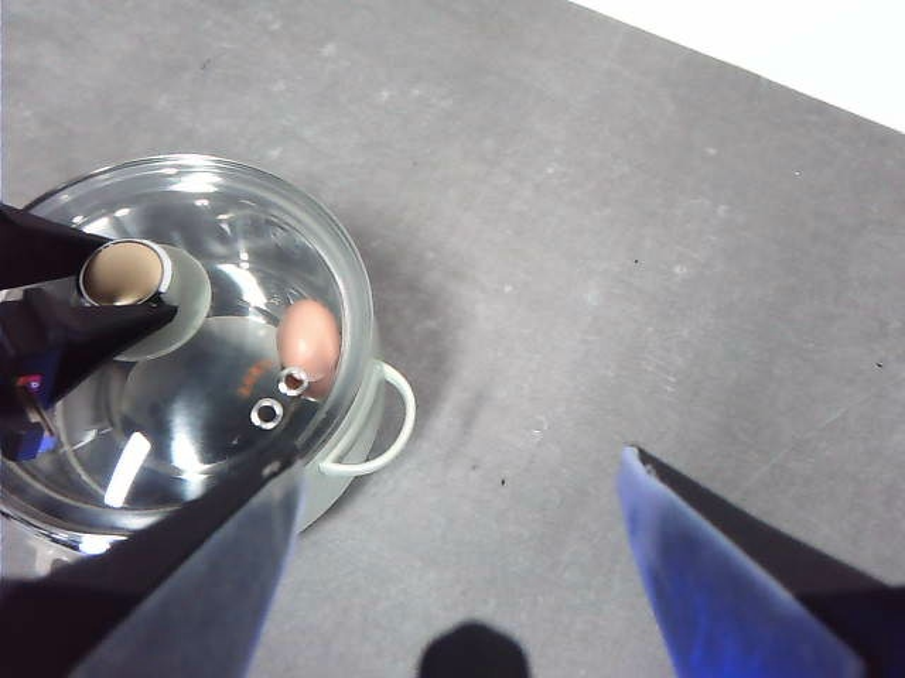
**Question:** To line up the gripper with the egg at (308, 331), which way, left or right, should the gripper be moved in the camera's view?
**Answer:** left

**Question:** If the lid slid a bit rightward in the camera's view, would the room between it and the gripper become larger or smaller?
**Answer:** smaller

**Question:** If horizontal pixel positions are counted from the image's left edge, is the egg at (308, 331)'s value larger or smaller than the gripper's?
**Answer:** smaller

